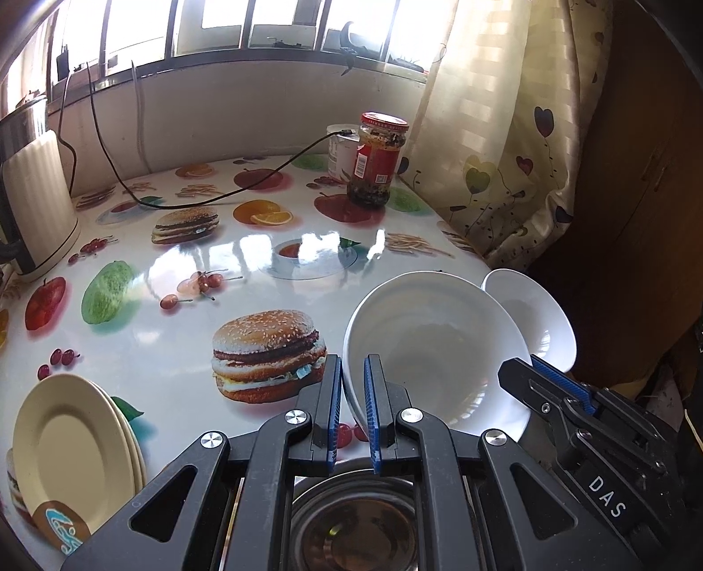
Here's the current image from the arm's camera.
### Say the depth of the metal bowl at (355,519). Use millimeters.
122

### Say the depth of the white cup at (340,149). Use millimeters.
397

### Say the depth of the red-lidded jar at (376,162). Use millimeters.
343

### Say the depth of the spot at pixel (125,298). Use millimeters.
207

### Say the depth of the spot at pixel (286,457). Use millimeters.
62

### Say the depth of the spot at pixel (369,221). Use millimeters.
371

